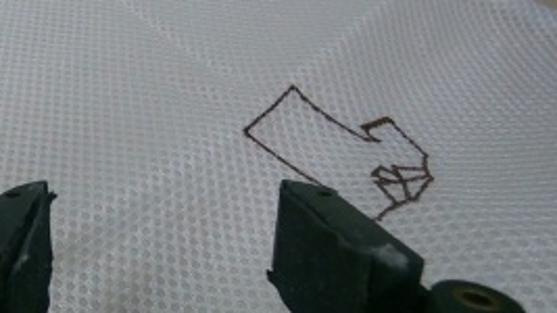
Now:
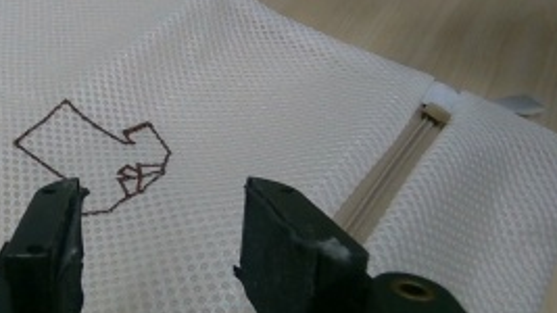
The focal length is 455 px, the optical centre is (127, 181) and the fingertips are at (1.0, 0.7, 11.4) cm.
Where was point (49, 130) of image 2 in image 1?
[278, 119]
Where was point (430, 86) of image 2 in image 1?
out of view
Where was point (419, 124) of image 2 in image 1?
out of view
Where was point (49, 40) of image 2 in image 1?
[257, 18]
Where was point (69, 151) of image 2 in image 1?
[307, 145]
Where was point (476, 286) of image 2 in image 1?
out of view
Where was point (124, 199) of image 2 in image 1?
[392, 206]
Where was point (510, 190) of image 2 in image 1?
out of view
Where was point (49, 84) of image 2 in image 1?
[268, 67]
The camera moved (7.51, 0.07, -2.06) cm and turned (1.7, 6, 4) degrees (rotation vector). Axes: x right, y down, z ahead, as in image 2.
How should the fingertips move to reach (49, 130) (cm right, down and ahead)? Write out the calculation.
Match in image 1: (278, 119)
Lens distortion: small
Without the rotation = (278, 119) rotated by (-1.7, -6, -4) degrees = (222, 126)
Parallax in x = 222 - 49 = 173 px
Pixels from centre = 222 - 127 = 95 px
Depth = (focal length × move right - pixels from centre × move ahead) / parallax = (455 × 7.51 - 95 × (-2.06)) / 173 = (3417.05 - (-195.7)) / 173 = 3612.75 / 173 = 20.9 cm
Right of the camera = (x - centre x) × depth / focal length = (49 - 127) × 20.9 / 455 = -3.6 cm
Down from the camera = (y - centre y) × depth / focal length = (130 - 181) × 20.9 / 455 = -2.3 cm
From the fingertips = (right, down, depth) - fingertips = (-3.6, -2.3, 20.9) - (1.0, 0.7, 11.4) = (-4.6, -3.0, 9.5) cm
Is that point where the fingertips would close? no
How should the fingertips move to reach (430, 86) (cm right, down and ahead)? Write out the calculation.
Match in image 1: out of view, so can't triangulate
Estimated depth ≈ 22.8 cm
Right of the camera ≈ 15.4 cm
Down from the camera ≈ -4.8 cm
From the fingertips = (right, down, depth) - fingertips = (15.4, -4.8, 22.8) - (1.0, 0.7, 11.4) = (14.4, -5.5, 11.4) cm
Is that point where the fingertips would close? no
